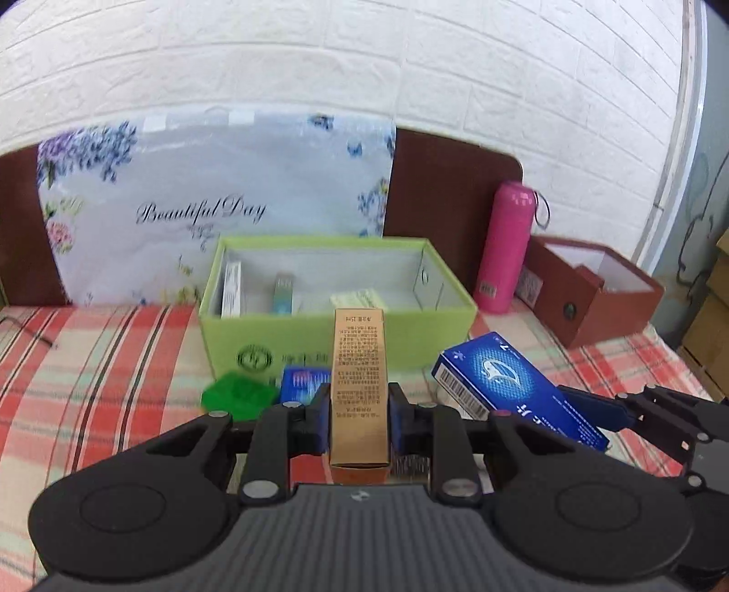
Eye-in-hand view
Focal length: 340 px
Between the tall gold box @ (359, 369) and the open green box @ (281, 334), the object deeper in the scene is the open green box.
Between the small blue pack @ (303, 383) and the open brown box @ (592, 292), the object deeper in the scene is the open brown box.
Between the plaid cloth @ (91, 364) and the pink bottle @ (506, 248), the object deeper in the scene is the pink bottle.
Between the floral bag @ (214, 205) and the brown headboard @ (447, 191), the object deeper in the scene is the brown headboard.
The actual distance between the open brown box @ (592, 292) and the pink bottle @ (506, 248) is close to 14.3 centimeters.
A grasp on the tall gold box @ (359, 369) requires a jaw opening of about 2.3 centimeters.
